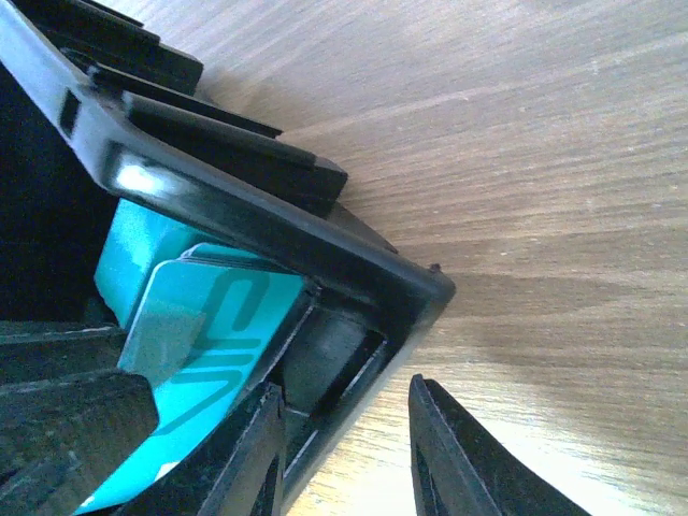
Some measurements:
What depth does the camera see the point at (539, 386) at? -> 10.0 cm
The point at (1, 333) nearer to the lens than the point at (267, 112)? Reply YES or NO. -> YES
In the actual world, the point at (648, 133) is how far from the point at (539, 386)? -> 6.1 cm
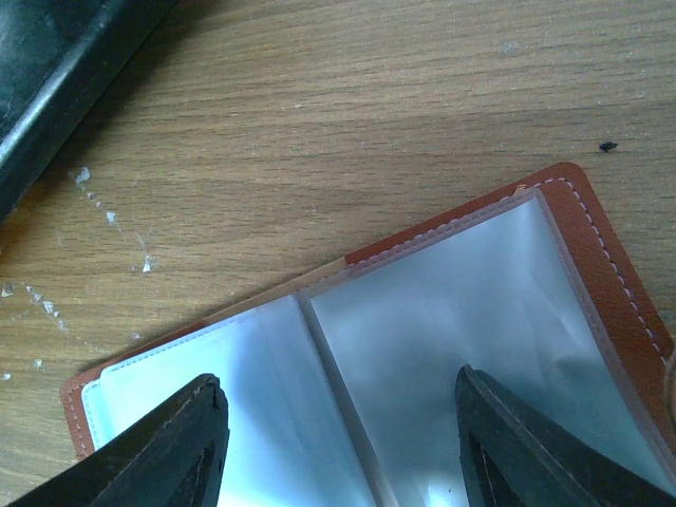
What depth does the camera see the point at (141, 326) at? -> 12.7 cm
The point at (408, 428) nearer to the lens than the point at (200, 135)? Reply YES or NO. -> YES
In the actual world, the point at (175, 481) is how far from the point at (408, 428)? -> 5.2 cm
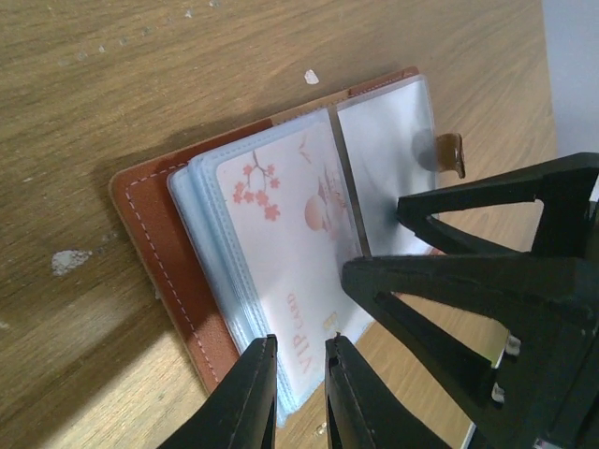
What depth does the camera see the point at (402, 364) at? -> 19.9 cm
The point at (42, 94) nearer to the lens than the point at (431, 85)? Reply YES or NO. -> YES
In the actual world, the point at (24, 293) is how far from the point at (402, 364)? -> 17.7 cm
